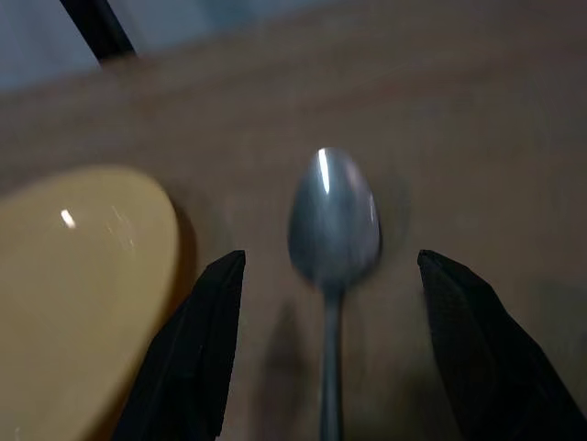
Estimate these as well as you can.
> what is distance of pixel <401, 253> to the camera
125 mm from the camera.
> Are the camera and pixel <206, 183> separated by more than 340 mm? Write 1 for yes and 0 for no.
0
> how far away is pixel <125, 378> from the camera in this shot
Somewhere near 110 mm.
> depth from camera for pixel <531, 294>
I'd estimate 99 mm.
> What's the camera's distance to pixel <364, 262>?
About 127 mm.
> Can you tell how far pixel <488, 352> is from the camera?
Roughly 69 mm from the viewpoint.
